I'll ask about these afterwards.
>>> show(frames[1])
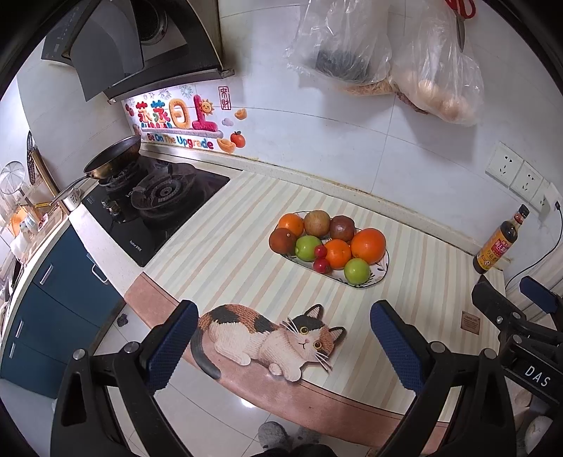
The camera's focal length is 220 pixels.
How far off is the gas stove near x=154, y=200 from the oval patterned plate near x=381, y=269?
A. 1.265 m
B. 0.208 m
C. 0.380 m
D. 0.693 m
D.
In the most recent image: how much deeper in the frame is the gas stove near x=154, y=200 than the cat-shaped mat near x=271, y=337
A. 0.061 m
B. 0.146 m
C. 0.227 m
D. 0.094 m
C.
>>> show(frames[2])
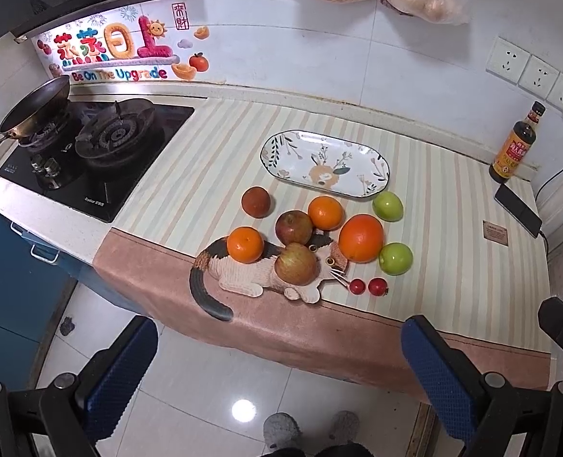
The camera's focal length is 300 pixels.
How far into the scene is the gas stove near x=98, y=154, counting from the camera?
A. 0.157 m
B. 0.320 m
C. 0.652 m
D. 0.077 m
C.
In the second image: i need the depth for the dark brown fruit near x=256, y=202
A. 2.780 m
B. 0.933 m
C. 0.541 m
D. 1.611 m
C.
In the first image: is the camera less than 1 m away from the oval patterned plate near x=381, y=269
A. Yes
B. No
A.
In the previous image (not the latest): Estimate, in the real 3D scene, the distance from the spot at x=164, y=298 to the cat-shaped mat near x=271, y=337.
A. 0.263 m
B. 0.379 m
A.
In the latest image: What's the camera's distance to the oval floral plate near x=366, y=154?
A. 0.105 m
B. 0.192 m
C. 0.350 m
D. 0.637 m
D.
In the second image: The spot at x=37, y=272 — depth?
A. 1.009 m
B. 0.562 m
A.
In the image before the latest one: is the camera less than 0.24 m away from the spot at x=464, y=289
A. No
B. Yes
A.
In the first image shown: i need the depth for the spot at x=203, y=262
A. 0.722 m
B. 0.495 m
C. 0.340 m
B.
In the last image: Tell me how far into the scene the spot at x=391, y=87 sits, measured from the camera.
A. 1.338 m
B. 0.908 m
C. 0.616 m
C.
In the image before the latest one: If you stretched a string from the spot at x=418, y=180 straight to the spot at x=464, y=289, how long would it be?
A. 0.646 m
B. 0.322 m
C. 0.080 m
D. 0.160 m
B.
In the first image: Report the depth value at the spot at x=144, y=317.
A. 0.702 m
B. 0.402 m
B.
